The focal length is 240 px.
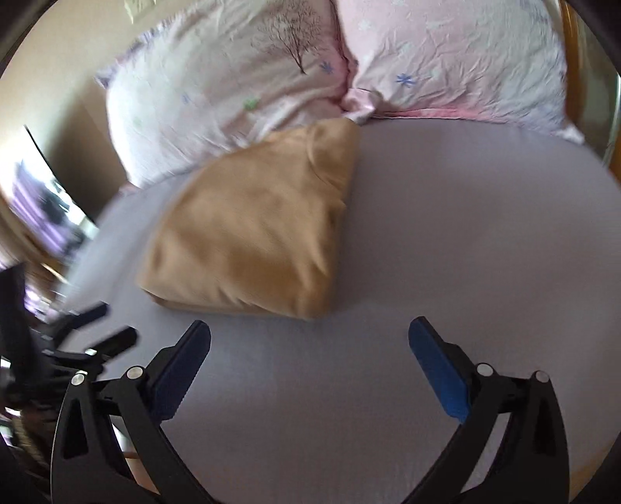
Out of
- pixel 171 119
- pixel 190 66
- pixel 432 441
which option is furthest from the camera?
pixel 171 119

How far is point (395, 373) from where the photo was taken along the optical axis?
0.423ft

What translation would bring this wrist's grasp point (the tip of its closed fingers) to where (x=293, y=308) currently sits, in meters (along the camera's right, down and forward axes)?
(-0.012, -0.001, 0.022)

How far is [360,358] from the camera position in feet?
0.468

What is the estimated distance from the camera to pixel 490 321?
129 mm

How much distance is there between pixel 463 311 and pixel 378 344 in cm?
6.4

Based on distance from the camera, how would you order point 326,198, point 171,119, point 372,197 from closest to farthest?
point 326,198, point 372,197, point 171,119

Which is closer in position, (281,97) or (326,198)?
(326,198)

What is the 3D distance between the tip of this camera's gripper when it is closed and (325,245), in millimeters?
51

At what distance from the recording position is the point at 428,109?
302mm

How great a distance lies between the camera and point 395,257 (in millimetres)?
179

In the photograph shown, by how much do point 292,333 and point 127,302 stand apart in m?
0.241

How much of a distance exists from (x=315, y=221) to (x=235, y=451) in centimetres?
17.8

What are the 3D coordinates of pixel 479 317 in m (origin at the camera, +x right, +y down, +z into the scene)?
(0.120, 0.046, 0.133)

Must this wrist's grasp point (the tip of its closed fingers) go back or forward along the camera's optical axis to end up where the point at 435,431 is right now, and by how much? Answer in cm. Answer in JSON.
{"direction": "back", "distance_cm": 3.1}

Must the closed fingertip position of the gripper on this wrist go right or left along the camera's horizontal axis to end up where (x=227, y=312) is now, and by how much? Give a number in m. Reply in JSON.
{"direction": "left", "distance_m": 0.070}

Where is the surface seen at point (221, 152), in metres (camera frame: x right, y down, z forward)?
(-0.157, -0.177, 0.378)

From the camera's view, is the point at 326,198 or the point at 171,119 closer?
the point at 326,198

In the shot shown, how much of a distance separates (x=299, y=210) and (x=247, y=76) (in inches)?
11.01

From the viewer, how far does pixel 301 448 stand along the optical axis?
0.115 m

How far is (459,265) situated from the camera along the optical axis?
0.158 meters

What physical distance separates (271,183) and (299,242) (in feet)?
0.239

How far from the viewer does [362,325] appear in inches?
6.15

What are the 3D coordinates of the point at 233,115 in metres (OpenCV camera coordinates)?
(-0.122, -0.220, 0.326)

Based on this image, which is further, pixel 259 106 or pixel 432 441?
pixel 259 106

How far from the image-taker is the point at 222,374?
159 mm

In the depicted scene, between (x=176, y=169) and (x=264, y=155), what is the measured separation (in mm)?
270
